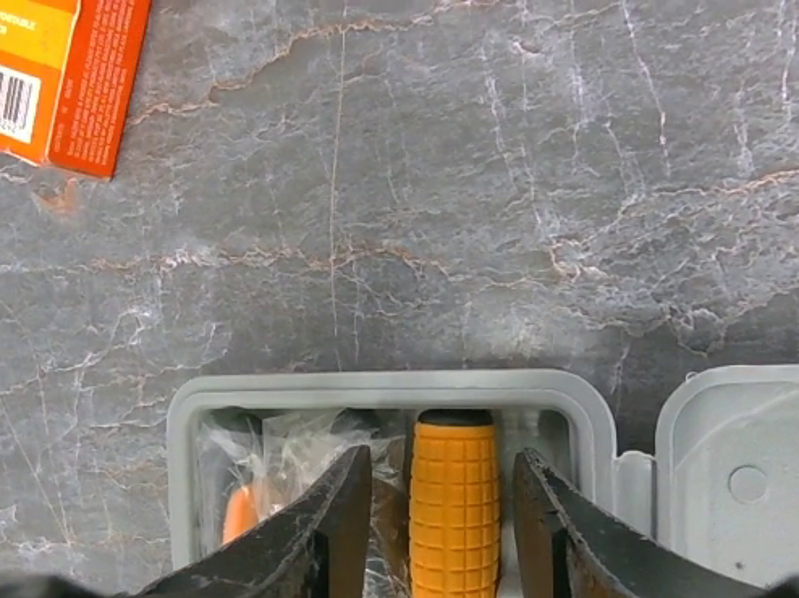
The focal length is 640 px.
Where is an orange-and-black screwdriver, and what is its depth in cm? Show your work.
Position in the image: (455, 475)
Edge pixels: (413, 592), (495, 592)
Size in the image = 495 - 413 = 82 px
Physical size ≈ 1.9 cm
Depth = focal length × physical size / size in the image = 640 × 1.9 / 82 = 14.8 cm
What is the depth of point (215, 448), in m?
0.168
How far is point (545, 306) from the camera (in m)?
0.160
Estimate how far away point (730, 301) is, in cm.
14.6
